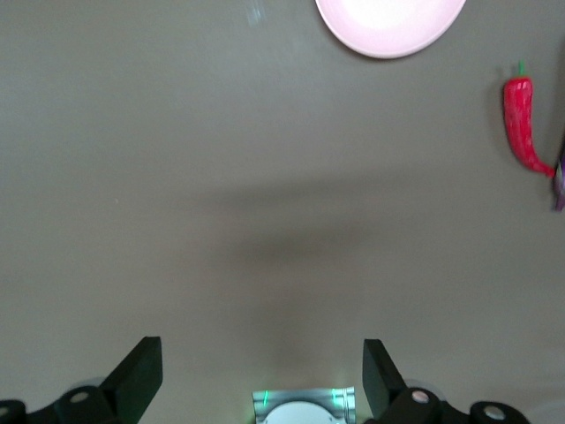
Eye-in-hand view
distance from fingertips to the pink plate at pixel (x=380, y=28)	0.439 meters
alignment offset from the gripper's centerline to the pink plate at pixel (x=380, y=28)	right: 0.134 meters / up: 0.282 meters
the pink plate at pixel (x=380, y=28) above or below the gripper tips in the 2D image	above
